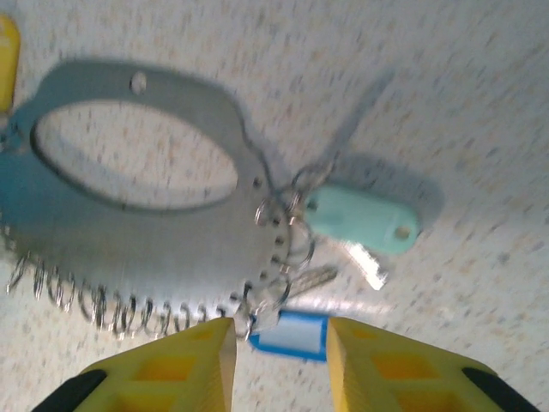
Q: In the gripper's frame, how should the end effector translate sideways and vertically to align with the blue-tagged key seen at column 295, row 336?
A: 0.8 centimeters to the right, 5.5 centimeters down
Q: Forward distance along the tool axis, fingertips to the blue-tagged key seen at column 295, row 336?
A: 5.1 centimeters
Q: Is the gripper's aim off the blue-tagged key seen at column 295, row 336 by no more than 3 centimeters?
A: No
